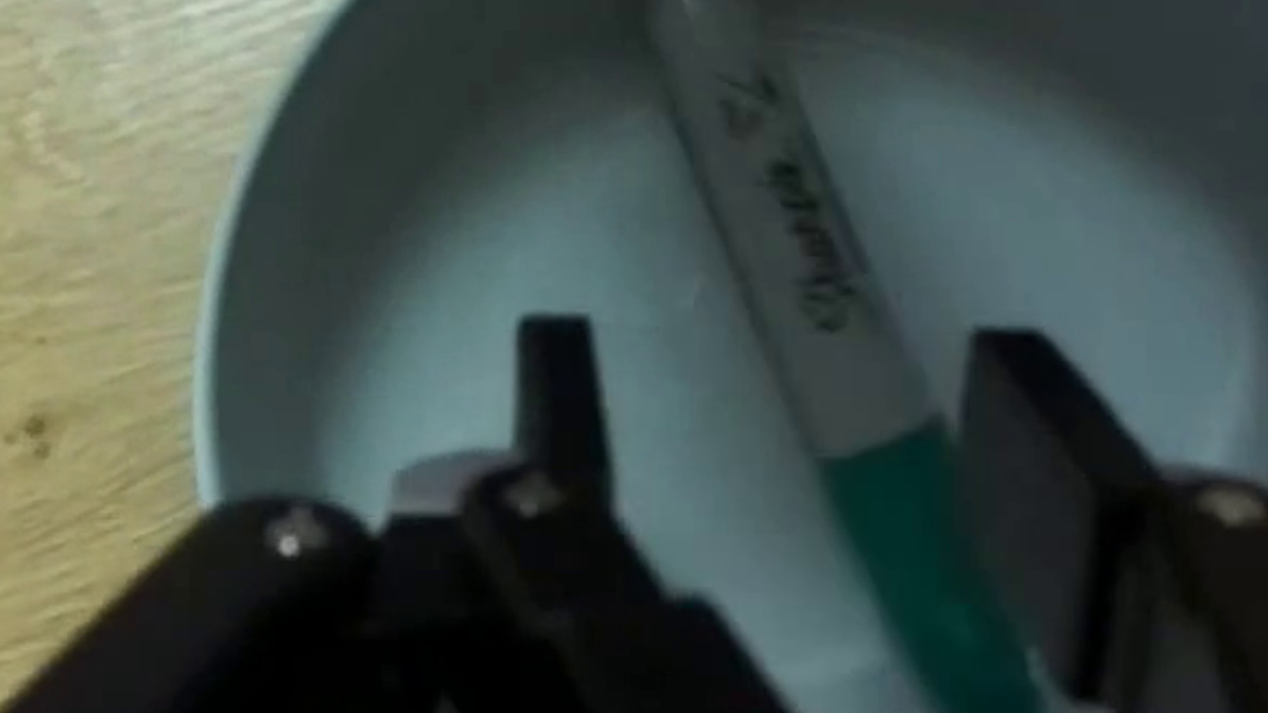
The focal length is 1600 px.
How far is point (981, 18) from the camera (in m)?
0.280
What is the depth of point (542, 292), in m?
0.292
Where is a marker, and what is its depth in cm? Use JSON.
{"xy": [860, 401], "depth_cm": 26.8}
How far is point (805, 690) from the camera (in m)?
0.285
